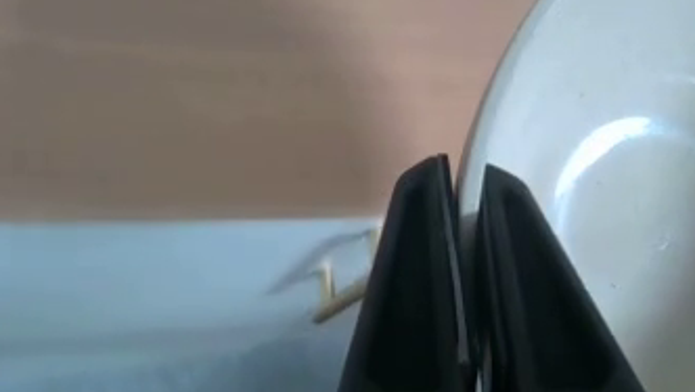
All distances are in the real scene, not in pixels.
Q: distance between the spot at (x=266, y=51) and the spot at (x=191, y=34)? about 2.9 centimetres
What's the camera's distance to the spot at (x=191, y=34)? about 26.6 centimetres
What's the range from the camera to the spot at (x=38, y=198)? about 23.3 centimetres
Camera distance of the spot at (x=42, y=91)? about 24.2 centimetres
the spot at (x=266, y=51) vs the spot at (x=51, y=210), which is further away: the spot at (x=266, y=51)
